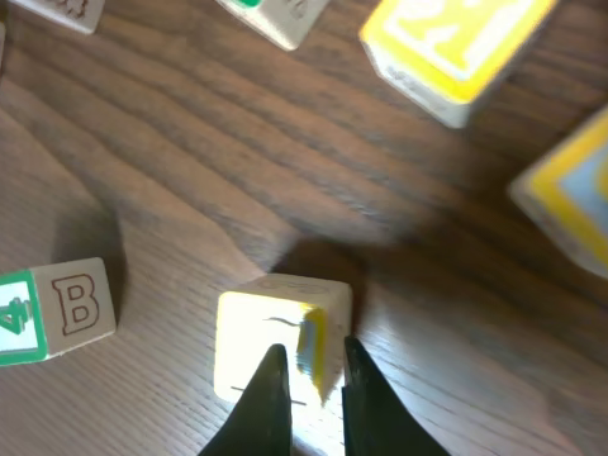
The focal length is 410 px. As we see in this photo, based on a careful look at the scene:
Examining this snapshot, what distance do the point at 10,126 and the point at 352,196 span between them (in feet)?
0.494

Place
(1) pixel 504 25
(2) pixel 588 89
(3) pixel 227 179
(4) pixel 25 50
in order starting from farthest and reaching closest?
(4) pixel 25 50
(3) pixel 227 179
(2) pixel 588 89
(1) pixel 504 25

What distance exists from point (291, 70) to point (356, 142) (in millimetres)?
32

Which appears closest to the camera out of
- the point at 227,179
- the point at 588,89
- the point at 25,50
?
the point at 588,89

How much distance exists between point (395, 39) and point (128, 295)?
5.05 inches

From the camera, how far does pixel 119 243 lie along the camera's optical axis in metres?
0.157

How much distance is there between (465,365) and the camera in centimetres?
11.9

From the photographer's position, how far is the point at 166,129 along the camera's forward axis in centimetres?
14.8

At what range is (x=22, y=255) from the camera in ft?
0.570

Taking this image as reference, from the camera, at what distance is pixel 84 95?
0.159 m

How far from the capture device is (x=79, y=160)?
161 millimetres

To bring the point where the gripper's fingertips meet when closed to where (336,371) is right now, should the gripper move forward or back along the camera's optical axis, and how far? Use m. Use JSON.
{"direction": "forward", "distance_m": 0.020}

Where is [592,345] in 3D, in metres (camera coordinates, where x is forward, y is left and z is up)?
(0.108, -0.076, -0.031)

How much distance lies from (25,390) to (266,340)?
14.1 centimetres

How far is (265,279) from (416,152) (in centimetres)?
5.8

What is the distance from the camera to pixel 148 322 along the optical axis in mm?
154

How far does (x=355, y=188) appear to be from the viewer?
127 millimetres

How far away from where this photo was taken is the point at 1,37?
0.170 metres

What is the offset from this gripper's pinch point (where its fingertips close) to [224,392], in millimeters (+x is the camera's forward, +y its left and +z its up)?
(12, 20, -9)

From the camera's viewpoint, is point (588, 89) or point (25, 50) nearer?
point (588, 89)

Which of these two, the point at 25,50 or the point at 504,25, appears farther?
the point at 25,50

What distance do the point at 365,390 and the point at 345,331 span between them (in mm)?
54

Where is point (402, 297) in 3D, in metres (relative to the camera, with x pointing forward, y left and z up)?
(0.124, -0.029, -0.021)

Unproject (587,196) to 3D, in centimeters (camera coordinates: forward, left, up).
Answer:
(8.1, -5.6, 0.6)

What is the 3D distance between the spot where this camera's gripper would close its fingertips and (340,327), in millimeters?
25

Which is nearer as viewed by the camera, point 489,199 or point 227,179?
point 489,199

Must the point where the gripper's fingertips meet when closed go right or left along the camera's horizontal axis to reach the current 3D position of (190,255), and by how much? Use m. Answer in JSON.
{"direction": "left", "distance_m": 0.040}
